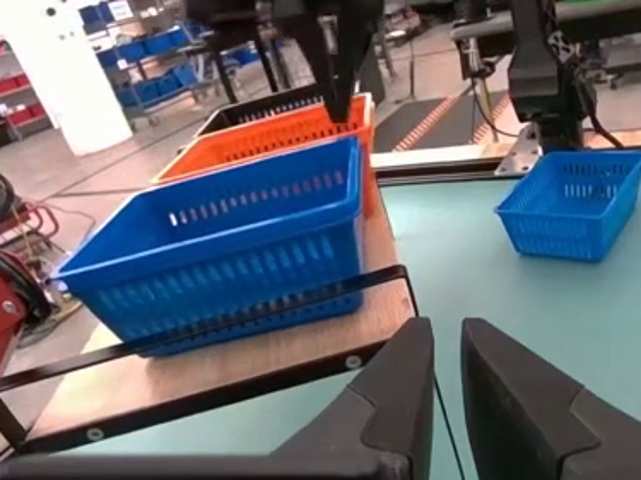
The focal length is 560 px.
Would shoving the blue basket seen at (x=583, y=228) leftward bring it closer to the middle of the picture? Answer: yes
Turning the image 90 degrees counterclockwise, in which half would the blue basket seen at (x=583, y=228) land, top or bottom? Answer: top
